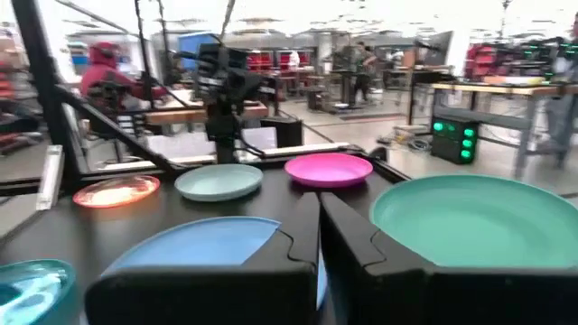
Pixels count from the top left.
Prompt: depth check: the point at <303, 206> vs the pale-blue plate near <207, 244>, which is farther
Response: The pale-blue plate near <207, 244>.

Prompt: How far does the point at <561, 118> lie from the point of view of this shot?
Response: 3.28 m.

Prompt: I'm wondering how far the pale-blue plate near <207, 244> is from the point at <442, 101>.
Response: 4.81 m.

Prompt: In terms of distance to the camera, which is greater: the point at <361, 83> or the point at <534, 67>?
Response: The point at <361, 83>.

